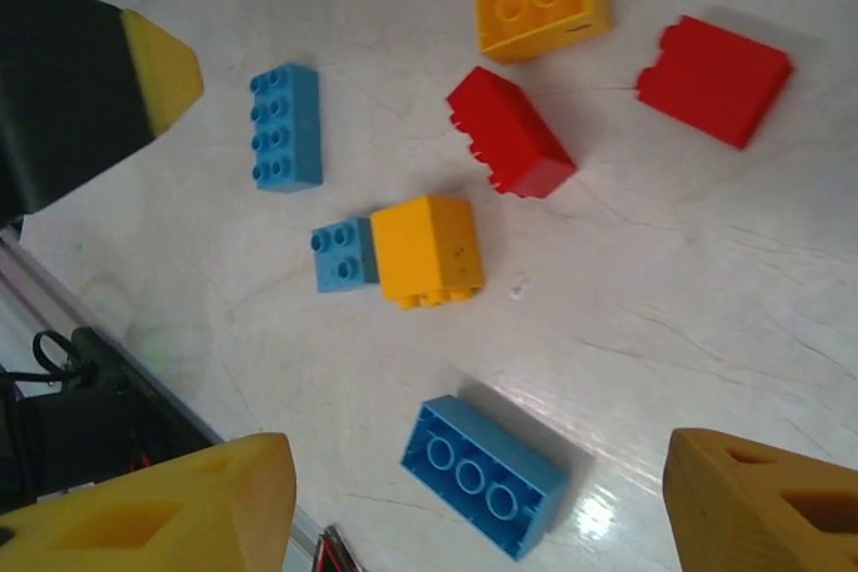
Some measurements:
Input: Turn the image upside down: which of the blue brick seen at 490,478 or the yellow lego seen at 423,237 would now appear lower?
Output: The yellow lego.
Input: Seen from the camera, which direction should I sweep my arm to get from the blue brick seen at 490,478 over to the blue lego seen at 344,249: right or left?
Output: Left.
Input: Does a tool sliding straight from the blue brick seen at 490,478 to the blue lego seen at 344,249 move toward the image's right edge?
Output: No.
